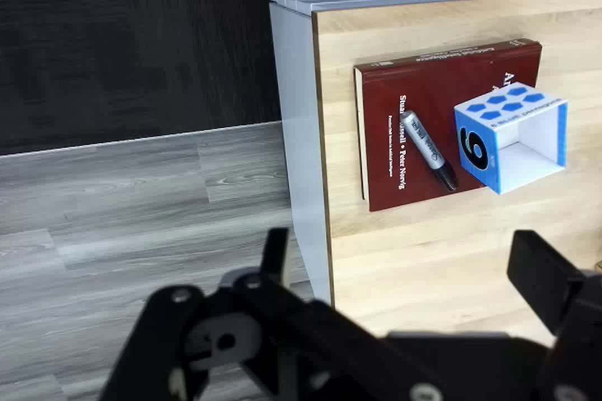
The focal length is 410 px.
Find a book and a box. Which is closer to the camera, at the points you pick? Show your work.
Book: at (422, 84), depth ≈ 50.7 cm
Box: at (511, 121), depth ≈ 45.7 cm
Depths: 45.7 < 50.7
Closer: box
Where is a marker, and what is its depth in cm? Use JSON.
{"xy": [414, 130], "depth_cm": 51.5}
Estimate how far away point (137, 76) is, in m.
1.246
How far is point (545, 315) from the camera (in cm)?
13.5
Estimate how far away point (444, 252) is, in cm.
70.0
